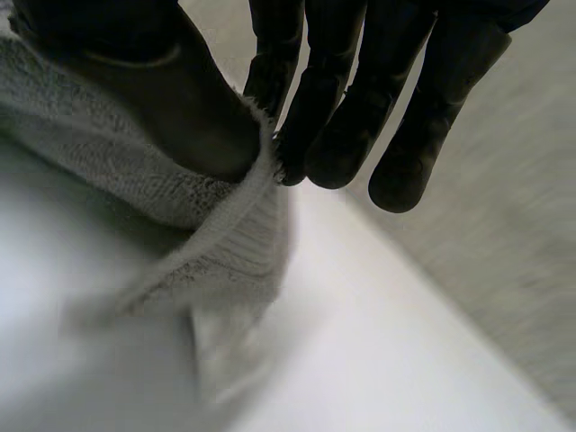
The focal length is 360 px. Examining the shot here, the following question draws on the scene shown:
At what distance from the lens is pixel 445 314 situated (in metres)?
0.501

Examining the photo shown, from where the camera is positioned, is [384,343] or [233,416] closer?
[233,416]

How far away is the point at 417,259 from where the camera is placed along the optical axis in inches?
22.60

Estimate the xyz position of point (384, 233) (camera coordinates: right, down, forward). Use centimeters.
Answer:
(16.8, 3.4, 59.5)

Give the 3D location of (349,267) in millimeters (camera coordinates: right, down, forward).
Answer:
(74, 62, 405)

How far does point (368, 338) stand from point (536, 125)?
39.9 cm

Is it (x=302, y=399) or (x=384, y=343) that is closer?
(x=302, y=399)

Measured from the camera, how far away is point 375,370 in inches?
11.12

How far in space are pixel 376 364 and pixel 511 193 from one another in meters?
0.364

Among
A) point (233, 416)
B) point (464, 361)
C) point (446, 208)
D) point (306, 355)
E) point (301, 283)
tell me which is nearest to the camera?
point (233, 416)

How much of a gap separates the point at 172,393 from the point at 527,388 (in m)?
0.538

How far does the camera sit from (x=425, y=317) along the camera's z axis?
17.41 inches

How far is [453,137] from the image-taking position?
0.537m

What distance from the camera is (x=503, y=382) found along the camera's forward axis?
44.8 cm

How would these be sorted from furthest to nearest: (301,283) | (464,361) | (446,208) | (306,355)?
1. (446,208)
2. (464,361)
3. (301,283)
4. (306,355)

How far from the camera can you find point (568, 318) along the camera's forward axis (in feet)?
1.585

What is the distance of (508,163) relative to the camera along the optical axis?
0.505 metres

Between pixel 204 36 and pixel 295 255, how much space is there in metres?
0.610

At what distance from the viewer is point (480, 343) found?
502 millimetres

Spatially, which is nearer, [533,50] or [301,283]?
[301,283]

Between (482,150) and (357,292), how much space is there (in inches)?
12.45

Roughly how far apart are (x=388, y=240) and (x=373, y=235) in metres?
0.046

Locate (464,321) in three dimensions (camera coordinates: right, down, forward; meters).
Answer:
(0.272, 0.165, 0.533)
